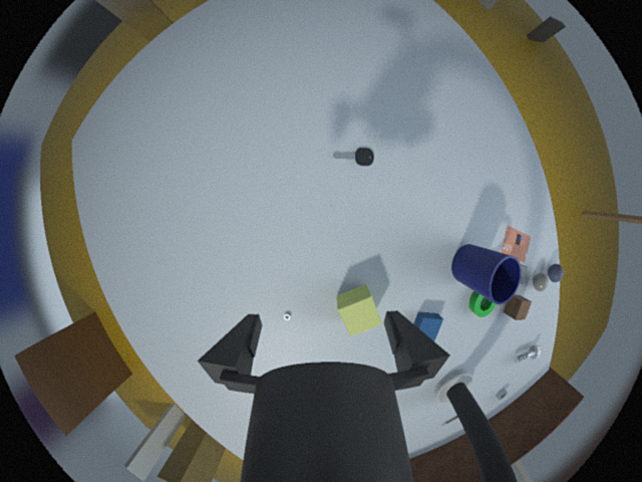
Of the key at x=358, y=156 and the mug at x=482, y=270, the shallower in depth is the mug.
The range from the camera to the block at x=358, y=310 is 261 mm.
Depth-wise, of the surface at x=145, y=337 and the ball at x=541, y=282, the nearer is the ball at x=541, y=282.
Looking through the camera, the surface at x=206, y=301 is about 321 mm away.
